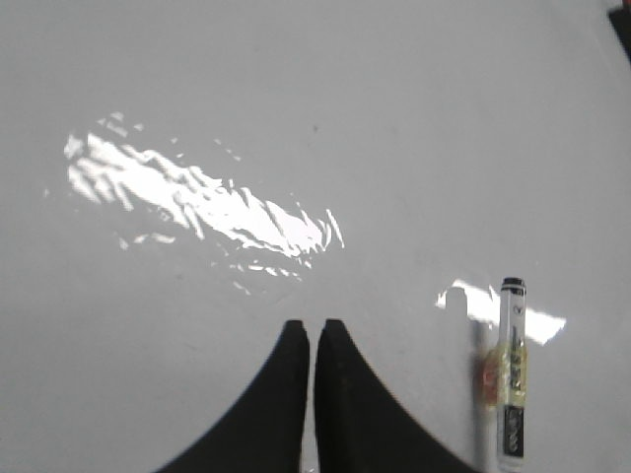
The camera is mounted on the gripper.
Which is the more distant of point (x=315, y=149) and point (x=254, y=340)?
=> point (x=315, y=149)
How far from the camera would you say the marker seen at (x=512, y=378) is?
=> 0.301 meters
Relative to the camera, is point (x=209, y=40) farther off than point (x=560, y=176)? True or false?
=> false
In this picture, how far from the camera is point (x=67, y=235)?
=> 0.199 meters
Does the gap between the lens and point (x=200, y=313) exceed 0.1 meters? True or false?
=> true
What's the distance to point (x=185, y=198) from the camera position?
=> 0.228 meters
Distance from point (x=254, y=340) to point (x=315, y=149)?
=> 0.109 meters
